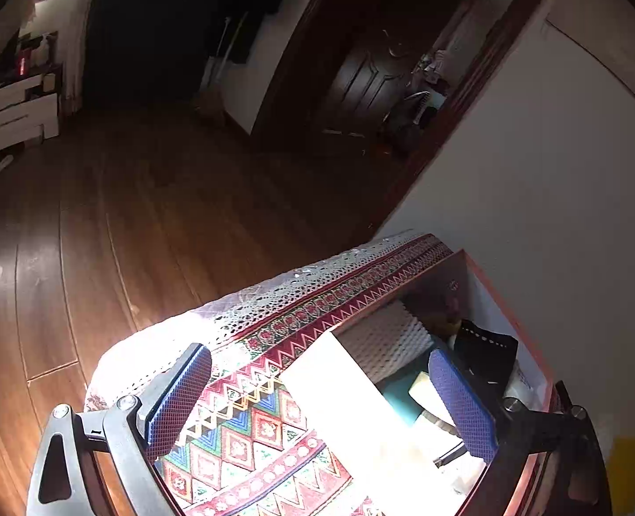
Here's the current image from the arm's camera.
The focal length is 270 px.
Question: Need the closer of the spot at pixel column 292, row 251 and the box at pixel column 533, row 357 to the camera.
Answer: Comparing the spot at pixel column 292, row 251 with the box at pixel column 533, row 357, the nearer to the camera is the box at pixel column 533, row 357.

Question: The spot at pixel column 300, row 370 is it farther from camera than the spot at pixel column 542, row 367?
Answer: no

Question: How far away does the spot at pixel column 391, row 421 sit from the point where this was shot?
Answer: The spot at pixel column 391, row 421 lies at roughly 18.3 centimetres from the camera.

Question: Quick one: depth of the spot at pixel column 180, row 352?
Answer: The picture puts the spot at pixel column 180, row 352 at a depth of 27.9 centimetres.

